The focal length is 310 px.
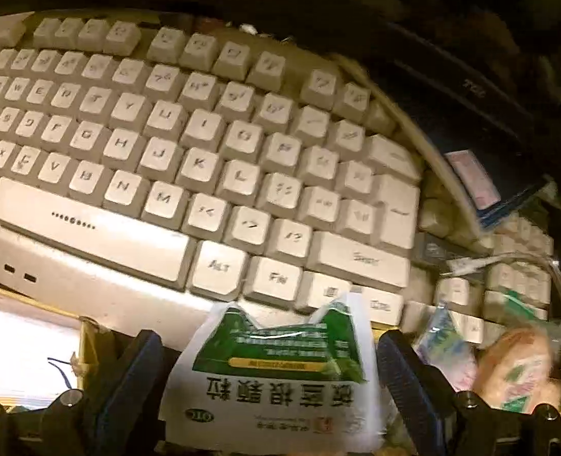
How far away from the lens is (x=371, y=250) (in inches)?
5.05

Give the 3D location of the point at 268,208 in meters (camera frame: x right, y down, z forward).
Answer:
(-0.005, -0.008, 0.123)

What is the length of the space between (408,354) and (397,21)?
14.1 cm

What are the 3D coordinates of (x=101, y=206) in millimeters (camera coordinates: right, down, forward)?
(-69, -10, 108)

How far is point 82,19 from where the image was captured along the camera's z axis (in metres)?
0.121

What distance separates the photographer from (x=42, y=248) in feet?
0.323

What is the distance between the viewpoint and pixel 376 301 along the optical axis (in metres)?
0.123

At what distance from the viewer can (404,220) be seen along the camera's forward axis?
5.34 inches

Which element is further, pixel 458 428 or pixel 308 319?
pixel 308 319

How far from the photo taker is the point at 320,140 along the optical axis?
13.4 cm

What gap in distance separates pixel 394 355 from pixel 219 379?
0.191 feet

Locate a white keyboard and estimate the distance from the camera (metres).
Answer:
(150, 170), 0.115 metres

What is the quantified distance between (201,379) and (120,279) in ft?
0.154

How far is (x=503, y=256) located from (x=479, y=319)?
4.2 cm

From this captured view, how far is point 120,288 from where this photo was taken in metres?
0.103

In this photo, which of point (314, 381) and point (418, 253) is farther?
point (418, 253)

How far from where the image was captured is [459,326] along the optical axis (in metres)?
0.131
